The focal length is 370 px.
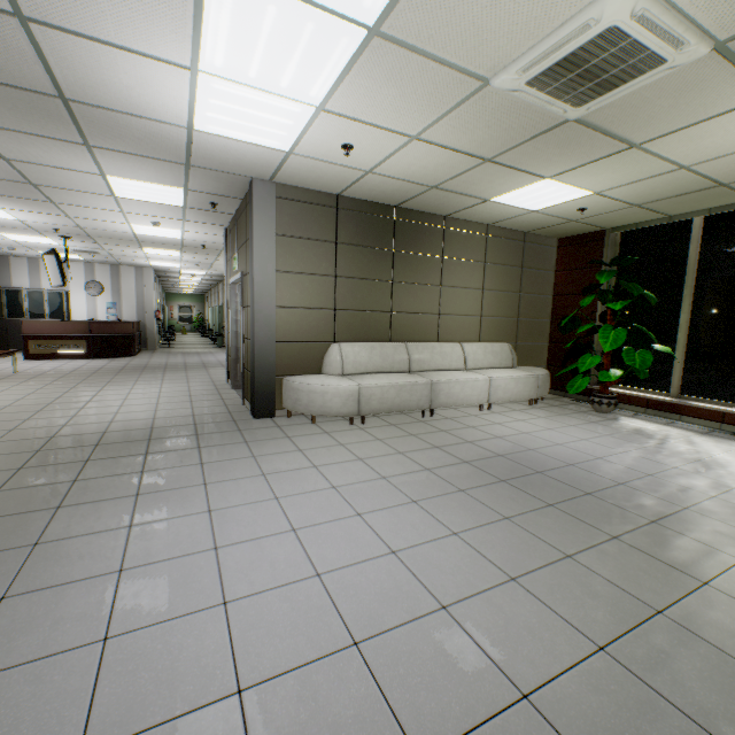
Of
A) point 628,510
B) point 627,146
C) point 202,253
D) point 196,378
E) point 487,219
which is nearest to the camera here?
point 628,510

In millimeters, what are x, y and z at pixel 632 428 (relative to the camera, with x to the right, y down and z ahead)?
(3883, 901, 5391)

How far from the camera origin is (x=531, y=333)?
7.72 meters

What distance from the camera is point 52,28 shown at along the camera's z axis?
2422 mm

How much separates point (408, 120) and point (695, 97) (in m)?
2.28

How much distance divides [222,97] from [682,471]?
5.67 meters

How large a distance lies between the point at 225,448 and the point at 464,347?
14.7 feet

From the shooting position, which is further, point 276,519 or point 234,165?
point 234,165

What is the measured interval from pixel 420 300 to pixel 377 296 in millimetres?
862

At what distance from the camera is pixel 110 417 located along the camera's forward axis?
5145 mm

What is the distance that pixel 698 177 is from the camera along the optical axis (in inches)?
175

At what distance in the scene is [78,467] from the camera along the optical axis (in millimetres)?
3443

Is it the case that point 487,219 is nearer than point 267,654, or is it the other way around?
point 267,654

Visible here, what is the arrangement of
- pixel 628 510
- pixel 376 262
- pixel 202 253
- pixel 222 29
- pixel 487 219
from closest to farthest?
pixel 222 29 → pixel 628 510 → pixel 376 262 → pixel 487 219 → pixel 202 253

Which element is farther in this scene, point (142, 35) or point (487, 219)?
point (487, 219)

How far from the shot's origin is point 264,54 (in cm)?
259

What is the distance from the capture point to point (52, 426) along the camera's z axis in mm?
4652

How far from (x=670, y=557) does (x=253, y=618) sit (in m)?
2.56

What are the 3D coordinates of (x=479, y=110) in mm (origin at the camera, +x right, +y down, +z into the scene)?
(974, -2232, 3195)

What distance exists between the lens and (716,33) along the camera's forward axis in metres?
2.29

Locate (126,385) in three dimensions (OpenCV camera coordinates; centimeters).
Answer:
(-491, 36, 750)

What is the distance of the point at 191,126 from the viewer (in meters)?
3.64

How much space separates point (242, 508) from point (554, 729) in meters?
2.21
